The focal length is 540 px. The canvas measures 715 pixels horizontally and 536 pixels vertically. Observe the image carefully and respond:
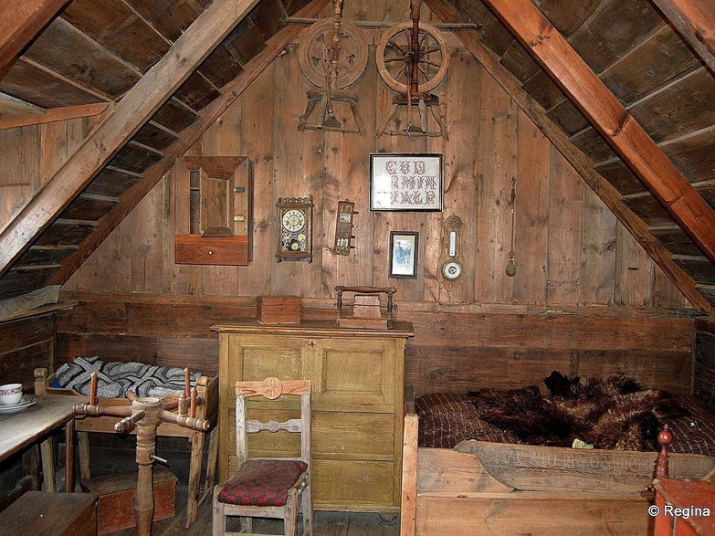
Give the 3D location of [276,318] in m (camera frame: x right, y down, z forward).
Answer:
(-0.47, 0.29, 3.15)

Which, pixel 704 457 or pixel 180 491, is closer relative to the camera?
pixel 704 457

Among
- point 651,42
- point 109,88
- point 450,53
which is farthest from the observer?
point 450,53

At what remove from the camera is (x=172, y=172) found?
357 cm

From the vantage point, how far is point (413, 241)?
3485 mm

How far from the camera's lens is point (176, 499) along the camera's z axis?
10.8 feet

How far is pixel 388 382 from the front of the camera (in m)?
2.96

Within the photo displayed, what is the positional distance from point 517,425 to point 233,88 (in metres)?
2.60

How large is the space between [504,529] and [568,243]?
1.95 m

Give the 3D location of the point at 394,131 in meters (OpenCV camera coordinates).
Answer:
(0.24, -0.88, 3.48)

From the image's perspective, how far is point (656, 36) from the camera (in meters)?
2.03

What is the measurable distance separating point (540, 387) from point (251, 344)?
6.03ft

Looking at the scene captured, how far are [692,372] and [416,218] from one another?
6.54 feet

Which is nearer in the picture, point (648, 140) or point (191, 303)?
point (648, 140)

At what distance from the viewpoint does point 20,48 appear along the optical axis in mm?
1949

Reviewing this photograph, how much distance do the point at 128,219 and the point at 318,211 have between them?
126cm

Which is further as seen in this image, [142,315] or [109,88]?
[142,315]

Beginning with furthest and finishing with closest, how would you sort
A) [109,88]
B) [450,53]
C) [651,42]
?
[450,53] > [109,88] > [651,42]

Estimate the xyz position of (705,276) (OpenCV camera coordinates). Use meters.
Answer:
(2.00, 0.05, 3.08)

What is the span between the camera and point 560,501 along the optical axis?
2.11 meters

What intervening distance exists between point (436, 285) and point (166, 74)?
1.97 meters

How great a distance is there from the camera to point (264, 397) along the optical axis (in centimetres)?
296

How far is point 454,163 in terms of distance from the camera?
347 centimetres
